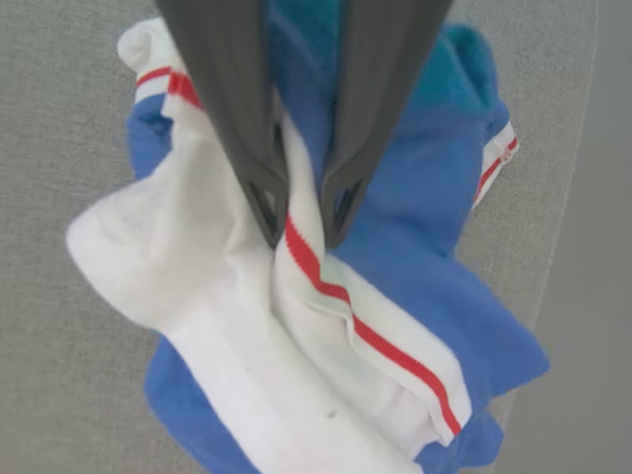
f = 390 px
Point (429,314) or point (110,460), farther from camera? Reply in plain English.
It would be point (110,460).
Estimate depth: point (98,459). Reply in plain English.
Around 175 mm.
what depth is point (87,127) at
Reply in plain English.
Roughly 176 mm.
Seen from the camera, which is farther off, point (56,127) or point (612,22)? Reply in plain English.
My answer is point (612,22).
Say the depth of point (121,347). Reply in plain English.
Looks like 176 mm.
